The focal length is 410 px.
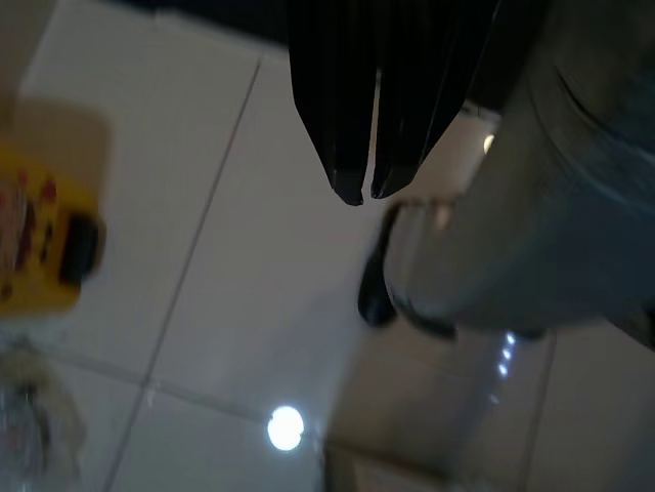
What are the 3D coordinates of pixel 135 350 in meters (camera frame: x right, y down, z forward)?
(-0.272, 0.137, 0.568)

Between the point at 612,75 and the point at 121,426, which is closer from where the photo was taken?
the point at 612,75

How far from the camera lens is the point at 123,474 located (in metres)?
0.56

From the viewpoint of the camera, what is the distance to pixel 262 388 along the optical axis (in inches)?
22.92

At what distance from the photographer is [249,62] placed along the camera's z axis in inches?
24.15

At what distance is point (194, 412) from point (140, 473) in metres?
0.11

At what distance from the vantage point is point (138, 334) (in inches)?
22.42

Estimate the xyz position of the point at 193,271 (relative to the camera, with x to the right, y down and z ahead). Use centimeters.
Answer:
(-19.4, 2.6, 58.4)

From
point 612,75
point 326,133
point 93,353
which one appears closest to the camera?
point 326,133

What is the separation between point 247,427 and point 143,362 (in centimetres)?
17.3

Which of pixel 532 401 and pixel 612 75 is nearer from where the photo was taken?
pixel 612 75

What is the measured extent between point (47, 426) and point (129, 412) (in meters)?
0.11

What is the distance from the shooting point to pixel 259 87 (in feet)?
2.00

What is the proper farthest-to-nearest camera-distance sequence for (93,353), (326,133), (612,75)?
1. (93,353)
2. (612,75)
3. (326,133)

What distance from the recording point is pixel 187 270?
1.914 ft

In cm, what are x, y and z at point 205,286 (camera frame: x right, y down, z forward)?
(-17.8, 4.8, 58.4)

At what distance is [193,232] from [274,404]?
0.27m

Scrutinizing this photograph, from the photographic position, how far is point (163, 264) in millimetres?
580

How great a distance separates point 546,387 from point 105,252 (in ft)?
2.21

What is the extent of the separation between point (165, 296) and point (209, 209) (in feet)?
0.46

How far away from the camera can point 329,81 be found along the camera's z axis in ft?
0.22

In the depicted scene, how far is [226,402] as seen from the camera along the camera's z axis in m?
0.58
